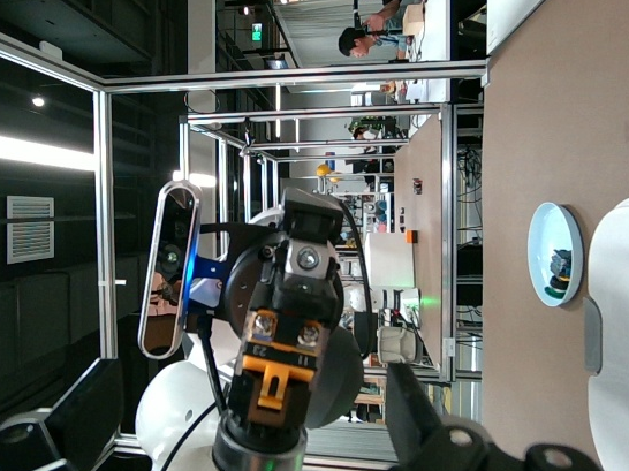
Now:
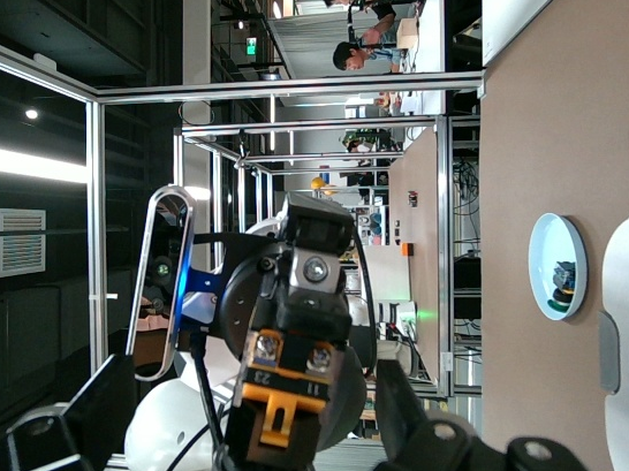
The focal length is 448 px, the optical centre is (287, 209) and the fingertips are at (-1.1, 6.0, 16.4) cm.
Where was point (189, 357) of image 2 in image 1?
[196, 338]
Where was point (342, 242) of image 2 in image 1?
[333, 233]
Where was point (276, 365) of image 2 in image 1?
[271, 340]
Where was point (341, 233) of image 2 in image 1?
[332, 225]
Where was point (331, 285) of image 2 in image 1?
[321, 271]
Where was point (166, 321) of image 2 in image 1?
[173, 307]
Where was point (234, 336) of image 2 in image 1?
[237, 318]
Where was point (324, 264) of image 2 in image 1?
[315, 253]
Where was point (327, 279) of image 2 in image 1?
[318, 266]
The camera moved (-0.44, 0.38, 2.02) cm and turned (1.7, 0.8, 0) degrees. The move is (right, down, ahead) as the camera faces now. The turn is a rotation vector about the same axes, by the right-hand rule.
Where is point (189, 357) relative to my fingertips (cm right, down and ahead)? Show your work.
Same point in image 1: (196, 338)
Lens distortion: small
With the camera's turn undone = (196, 338) rotated by (-1.7, -0.8, 0) degrees = (189, 353)
Disparity in y = 353 - 357 = -4 px, too small to triangulate
Estimated depth ≈ 34.6 cm
Right of the camera ≈ -7.6 cm
Down from the camera ≈ 11.6 cm
From the fingertips = (right, down, depth) - fingertips = (-7.6, 11.6, 34.6) - (-1.1, 6.0, 16.4) = (-6.5, 5.6, 18.2) cm
Between the fingers? no
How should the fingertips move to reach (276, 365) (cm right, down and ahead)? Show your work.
Same point in image 1: (271, 340)
Lens distortion: small
With the camera's turn undone = (271, 340) rotated by (-1.7, -0.8, 0) degrees = (265, 355)
Disparity in x = 265 - 276 = -11 px
Pixels from centre = 265 - 287 = -22 px
Depth = (focal length * move right - pixels from centre * move ahead) / disparity = (448 * (-0.44) - (-22) * 2.02) / (-11) = (-197.12 - (-44.44)) / (-11) = -152.68 / (-11) = 13.9 cm
Right of the camera = (x - centre x) * depth / focal length = (276 - 287) * 13.9 / 448 = -0.3 cm
Down from the camera = (y - centre y) * depth / focal length = (365 - 209) * 13.9 / 448 = 4.8 cm
From the fingertips = (right, down, depth) - fingertips = (-0.3, 4.8, 13.9) - (-1.1, 6.0, 16.4) = (0.8, -1.2, -2.5) cm
Between the fingers? maybe
